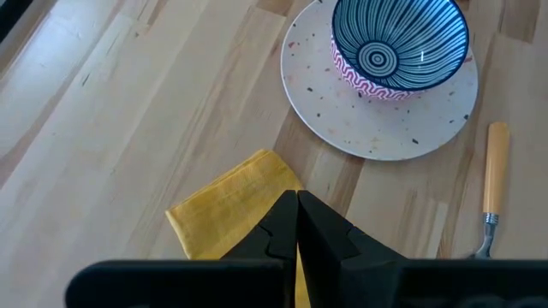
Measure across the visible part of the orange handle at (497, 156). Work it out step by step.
True size: about 9.3 cm
Edge pixels: (493, 213), (500, 122)
Apparent size = sqrt((500 - 493)^2 + (213 - 122)^2) = 91 px
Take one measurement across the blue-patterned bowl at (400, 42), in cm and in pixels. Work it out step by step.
True size: about 11.5 cm
Edge pixels: (331, 49), (467, 49)
Apparent size = 467 - 331 = 136 px
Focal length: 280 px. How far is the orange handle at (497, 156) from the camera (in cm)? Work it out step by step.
Depth = focal length * true size / apparent size = 280 * 9.3 / 91 = 28.6 cm
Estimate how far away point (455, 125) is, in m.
0.274
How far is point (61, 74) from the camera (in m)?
0.291
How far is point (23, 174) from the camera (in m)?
0.264
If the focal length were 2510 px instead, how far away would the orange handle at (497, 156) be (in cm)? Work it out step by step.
Depth = focal length * true size / apparent size = 2510 * 9.3 / 91 = 256.5 cm
